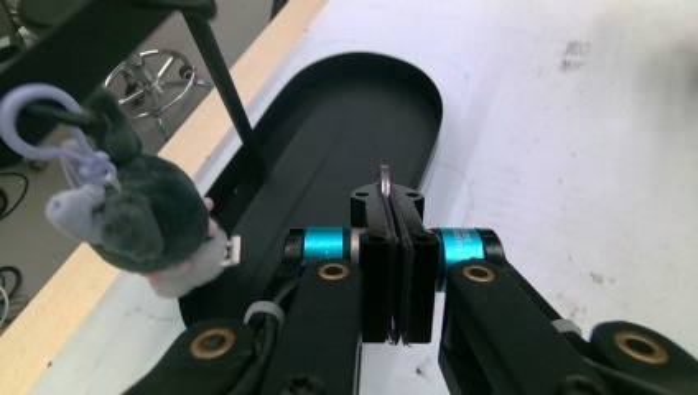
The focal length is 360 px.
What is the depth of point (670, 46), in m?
0.36
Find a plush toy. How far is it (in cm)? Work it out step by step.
Location: (134, 209)
Opposite edges: (63, 231), (145, 154)
Size in pixels = sqrt((145 - 63)**2 + (231 - 154)**2) = 112 px
Real size ~ 5.2 cm
Depth = focal length * real size / size in pixels = 360 * 5.2 / 112 = 16.7 cm
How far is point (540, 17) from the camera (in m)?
0.40
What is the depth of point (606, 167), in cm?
30.0
